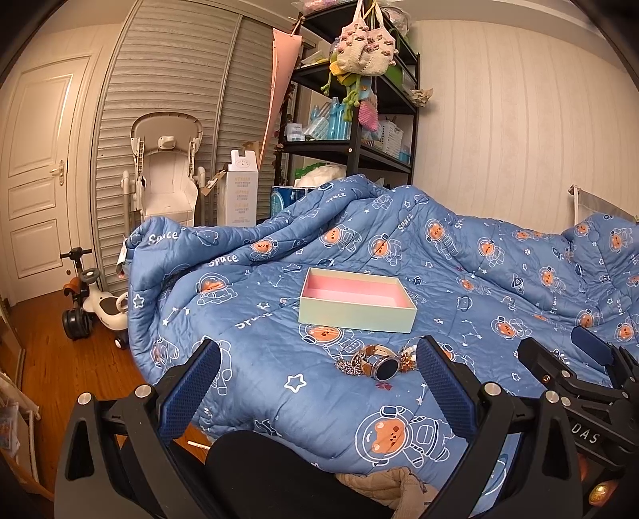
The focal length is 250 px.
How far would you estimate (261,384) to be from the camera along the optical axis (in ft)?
0.90

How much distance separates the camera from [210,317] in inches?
14.64

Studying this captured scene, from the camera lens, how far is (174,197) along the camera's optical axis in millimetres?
1292

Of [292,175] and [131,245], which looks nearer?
[131,245]

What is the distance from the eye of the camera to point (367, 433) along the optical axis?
21.2 cm

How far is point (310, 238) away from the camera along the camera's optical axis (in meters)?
0.71

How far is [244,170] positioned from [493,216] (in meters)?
1.45

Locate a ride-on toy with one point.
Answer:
(92, 303)

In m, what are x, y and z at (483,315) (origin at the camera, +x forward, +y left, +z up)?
(0.472, -0.383, -0.110)

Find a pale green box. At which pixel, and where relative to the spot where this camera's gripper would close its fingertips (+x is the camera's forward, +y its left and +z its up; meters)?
[356, 308], offset (0.264, -0.062, -0.030)

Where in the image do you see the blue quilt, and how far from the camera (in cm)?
(280, 359), 30.9 cm

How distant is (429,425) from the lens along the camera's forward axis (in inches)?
8.51

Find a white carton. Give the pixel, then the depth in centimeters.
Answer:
[240, 191], 81.1 centimeters

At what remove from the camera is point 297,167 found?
7.234 ft

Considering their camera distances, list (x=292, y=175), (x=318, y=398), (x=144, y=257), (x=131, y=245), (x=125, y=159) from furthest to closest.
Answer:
(x=292, y=175)
(x=125, y=159)
(x=131, y=245)
(x=144, y=257)
(x=318, y=398)

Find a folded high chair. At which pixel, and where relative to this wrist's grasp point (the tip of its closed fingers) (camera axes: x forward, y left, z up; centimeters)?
(166, 171), offset (110.8, 96.3, 64.7)

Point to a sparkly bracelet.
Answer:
(348,366)

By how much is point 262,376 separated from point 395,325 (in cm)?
23.8

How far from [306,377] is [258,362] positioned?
0.217 ft

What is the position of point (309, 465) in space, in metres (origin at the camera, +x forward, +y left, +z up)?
(0.211, 0.011, -0.221)

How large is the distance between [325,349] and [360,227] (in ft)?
1.41

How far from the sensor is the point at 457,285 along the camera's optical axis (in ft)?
2.08

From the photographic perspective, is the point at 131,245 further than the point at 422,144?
No
